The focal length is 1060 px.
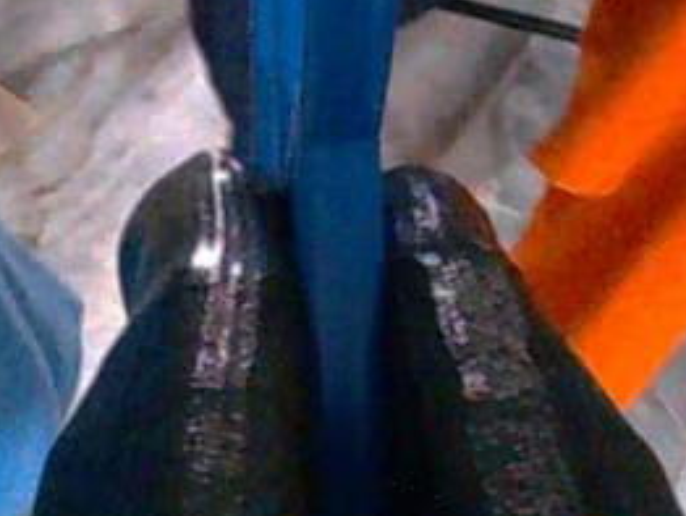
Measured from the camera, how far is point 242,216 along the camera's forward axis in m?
0.08

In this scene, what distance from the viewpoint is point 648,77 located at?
16.73 inches

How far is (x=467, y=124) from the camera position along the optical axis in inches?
38.67

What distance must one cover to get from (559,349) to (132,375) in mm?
28

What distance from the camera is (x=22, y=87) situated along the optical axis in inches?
35.39

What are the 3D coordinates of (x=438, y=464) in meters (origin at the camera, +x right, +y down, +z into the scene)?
(0.005, 0.012, 0.065)

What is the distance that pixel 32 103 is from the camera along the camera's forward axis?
894mm

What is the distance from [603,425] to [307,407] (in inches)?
0.73

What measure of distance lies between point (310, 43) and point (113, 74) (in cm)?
89.1

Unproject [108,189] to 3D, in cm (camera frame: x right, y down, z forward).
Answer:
(-19.6, -5.7, 86.8)

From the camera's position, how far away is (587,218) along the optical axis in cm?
49.0

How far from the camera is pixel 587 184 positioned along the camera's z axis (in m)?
0.46

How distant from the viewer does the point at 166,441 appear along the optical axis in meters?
0.06

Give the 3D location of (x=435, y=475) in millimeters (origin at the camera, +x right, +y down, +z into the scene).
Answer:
(5, 13, 65)

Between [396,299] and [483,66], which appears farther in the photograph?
[483,66]

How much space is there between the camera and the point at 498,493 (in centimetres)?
6.2

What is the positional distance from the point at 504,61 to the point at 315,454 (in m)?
0.99
